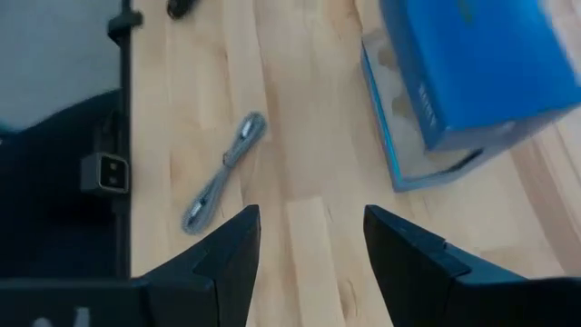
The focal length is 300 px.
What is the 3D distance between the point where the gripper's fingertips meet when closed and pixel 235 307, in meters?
0.05

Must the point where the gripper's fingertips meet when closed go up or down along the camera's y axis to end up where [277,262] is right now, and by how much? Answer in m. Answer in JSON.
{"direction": "down", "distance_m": 0.086}

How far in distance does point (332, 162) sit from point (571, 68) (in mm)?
220

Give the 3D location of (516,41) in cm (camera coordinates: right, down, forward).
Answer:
(11.1, -6.0, 14.2)

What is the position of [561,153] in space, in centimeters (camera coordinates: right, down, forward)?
(27.6, -1.3, 29.6)

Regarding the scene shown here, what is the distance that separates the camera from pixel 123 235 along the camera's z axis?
359mm

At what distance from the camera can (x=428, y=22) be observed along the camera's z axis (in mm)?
156

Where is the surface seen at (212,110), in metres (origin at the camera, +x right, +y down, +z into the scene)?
(-0.098, -0.072, 0.384)

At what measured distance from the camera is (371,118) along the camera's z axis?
0.34 meters

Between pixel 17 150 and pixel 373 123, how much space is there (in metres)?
0.50

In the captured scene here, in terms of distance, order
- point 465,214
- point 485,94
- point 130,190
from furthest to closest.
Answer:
point 130,190 → point 465,214 → point 485,94

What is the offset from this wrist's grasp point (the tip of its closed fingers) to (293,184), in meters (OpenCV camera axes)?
(-0.004, 0.003, 0.228)

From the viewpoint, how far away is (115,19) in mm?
454

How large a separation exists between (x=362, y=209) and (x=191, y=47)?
0.32 m

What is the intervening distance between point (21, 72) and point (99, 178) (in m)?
0.30

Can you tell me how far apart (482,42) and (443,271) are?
134mm

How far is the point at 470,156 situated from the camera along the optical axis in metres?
0.22

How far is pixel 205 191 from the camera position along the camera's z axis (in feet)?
1.12

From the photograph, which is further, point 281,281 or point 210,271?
point 281,281

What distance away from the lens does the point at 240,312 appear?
0.08m

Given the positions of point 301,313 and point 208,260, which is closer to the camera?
point 208,260

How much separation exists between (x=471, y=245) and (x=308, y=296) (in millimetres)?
171

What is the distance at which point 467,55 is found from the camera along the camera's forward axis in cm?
14.6

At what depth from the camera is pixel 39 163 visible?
413 millimetres

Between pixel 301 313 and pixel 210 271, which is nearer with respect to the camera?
pixel 210 271

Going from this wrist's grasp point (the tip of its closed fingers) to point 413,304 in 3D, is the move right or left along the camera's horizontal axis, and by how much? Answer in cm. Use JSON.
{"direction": "right", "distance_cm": 2.1}

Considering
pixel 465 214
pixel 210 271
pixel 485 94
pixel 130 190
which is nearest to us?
pixel 210 271
